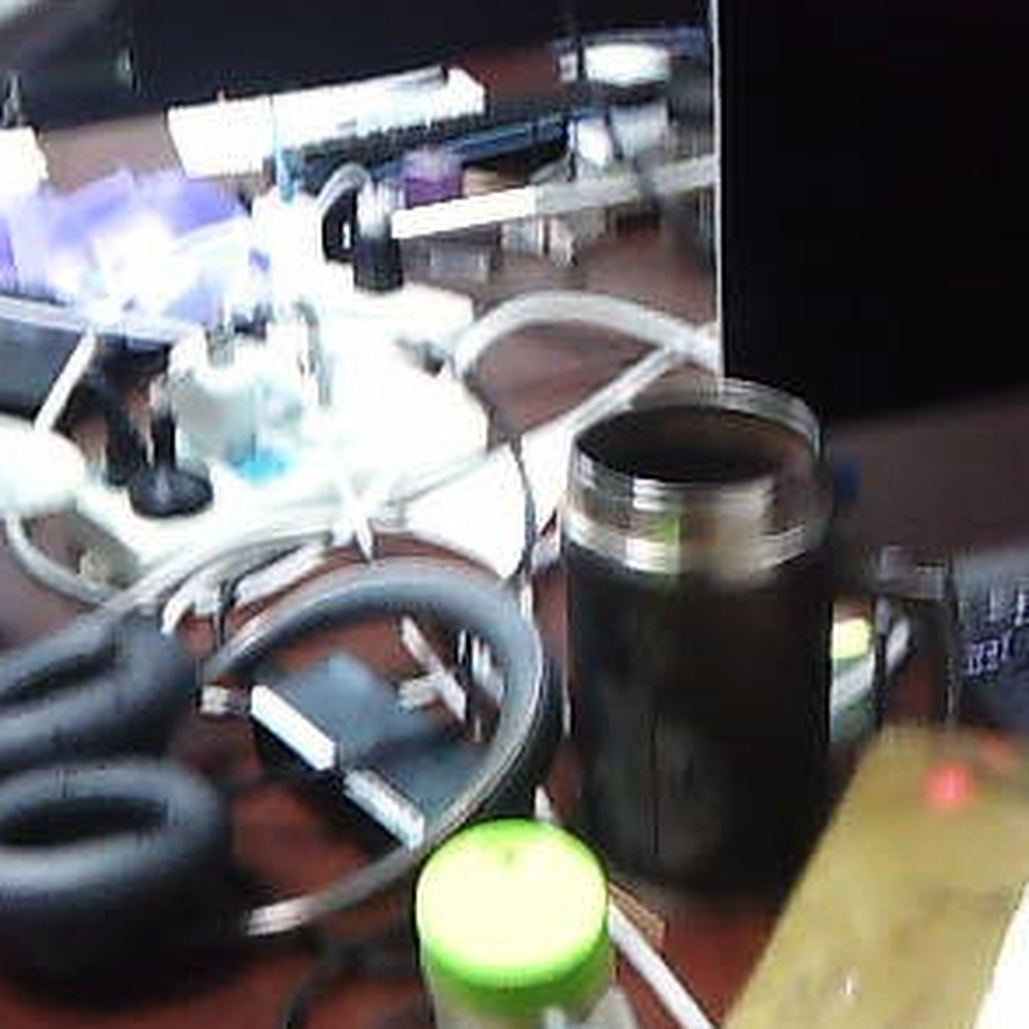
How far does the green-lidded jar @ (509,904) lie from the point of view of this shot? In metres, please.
0.420 m
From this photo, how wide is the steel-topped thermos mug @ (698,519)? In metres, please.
0.077 m
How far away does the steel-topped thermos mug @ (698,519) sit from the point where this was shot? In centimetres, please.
46.0 cm
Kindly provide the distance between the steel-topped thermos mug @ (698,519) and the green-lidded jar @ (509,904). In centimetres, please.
12.3 cm
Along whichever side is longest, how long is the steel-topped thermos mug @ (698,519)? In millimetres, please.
159 mm
